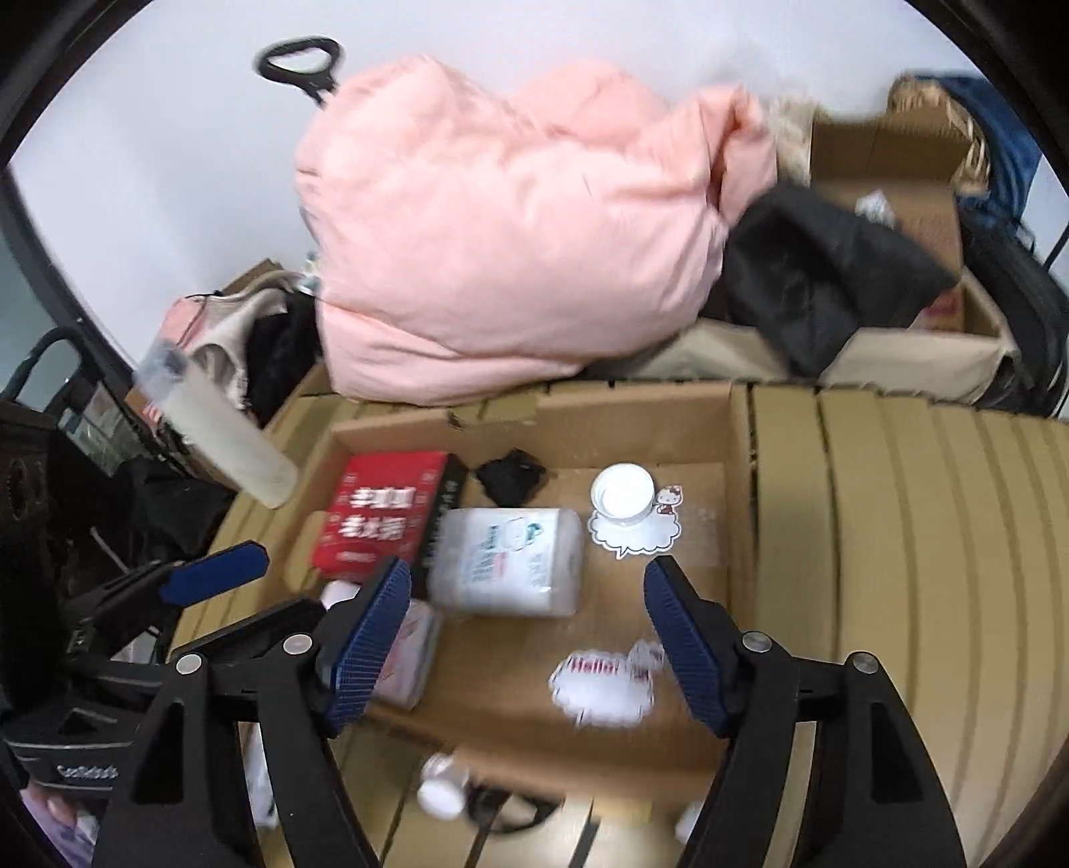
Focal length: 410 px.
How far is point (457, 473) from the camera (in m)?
0.31
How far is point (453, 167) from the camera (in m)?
0.27
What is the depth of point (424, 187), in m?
0.26
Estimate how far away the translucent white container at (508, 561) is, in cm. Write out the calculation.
Physical span: about 6.3 cm
Opposite edges: (503, 615), (508, 508)
Apparent span = sqrt((508 - 503)^2 + (615 - 508)^2) = 107 px
Distance from the camera = focal length * physical span / apparent span = 410 * 6.3 / 107 = 24.1 cm
